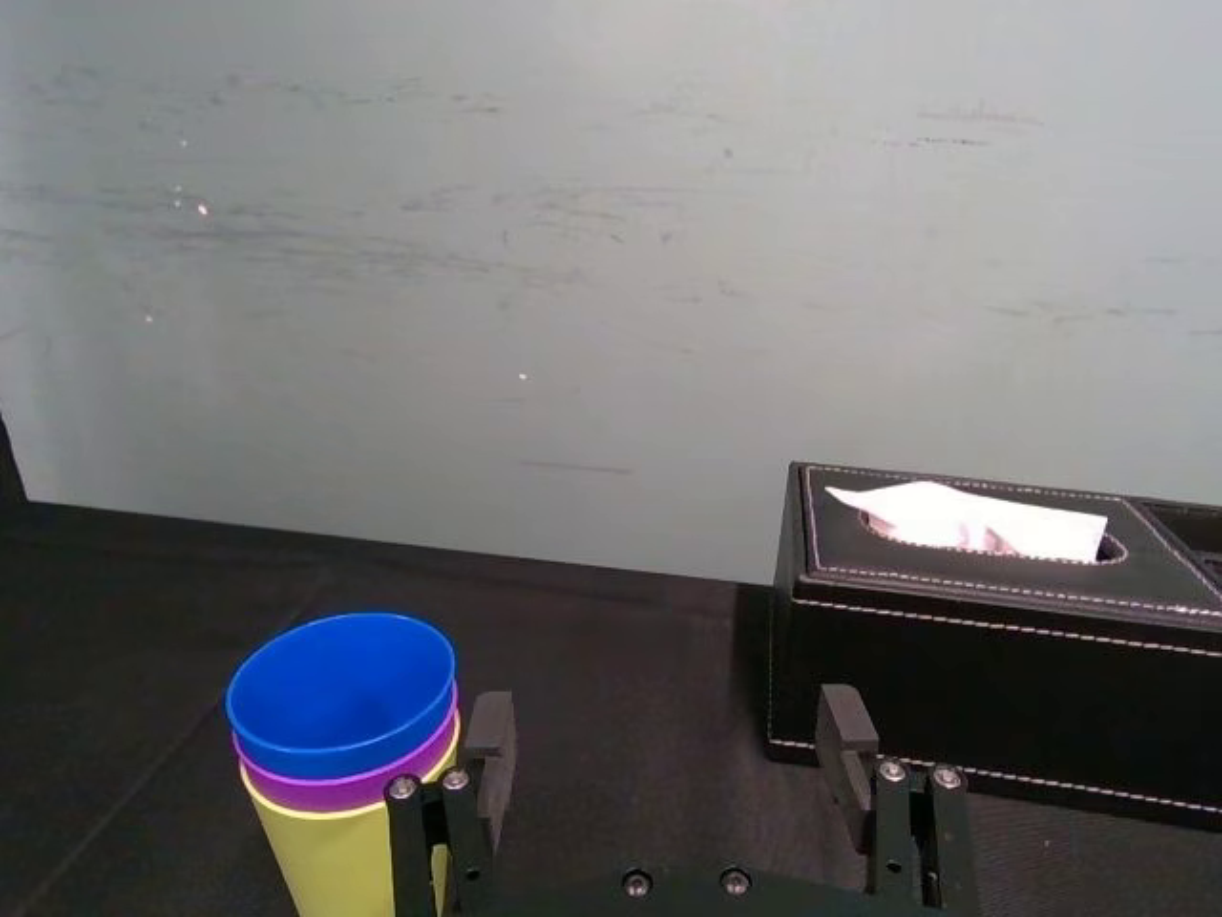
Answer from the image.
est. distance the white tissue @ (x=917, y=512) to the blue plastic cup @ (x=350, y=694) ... 0.251 m.
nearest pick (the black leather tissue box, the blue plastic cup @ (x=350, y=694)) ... The blue plastic cup.
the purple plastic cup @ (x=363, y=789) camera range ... 0.203 m.
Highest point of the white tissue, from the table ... 0.107 m.
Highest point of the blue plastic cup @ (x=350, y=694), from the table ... 0.104 m.
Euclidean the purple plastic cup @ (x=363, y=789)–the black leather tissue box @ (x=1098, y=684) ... 0.273 m.
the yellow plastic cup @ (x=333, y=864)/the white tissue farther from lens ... The white tissue.
